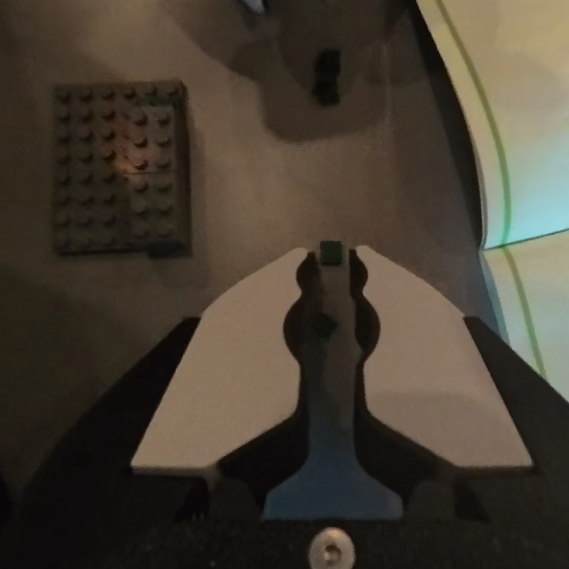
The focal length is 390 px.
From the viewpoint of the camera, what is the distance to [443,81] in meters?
0.147

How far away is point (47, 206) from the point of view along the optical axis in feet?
0.524

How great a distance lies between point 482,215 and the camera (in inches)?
5.09

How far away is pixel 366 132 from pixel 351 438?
0.115 m

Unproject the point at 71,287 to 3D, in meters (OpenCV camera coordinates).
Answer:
(-0.077, 0.001, 0.156)

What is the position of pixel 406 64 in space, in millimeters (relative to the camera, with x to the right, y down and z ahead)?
(49, -87, 150)

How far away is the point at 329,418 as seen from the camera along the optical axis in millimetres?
141

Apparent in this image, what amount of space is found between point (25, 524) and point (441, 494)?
60 mm

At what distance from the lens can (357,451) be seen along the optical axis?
0.077 m

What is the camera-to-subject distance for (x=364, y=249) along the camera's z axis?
0.122 m

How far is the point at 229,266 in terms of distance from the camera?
150 mm

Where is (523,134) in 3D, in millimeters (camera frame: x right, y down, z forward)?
(80, -50, 121)

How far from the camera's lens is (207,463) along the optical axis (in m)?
0.066

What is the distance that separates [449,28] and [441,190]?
0.189ft

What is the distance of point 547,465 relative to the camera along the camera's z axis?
0.194 ft
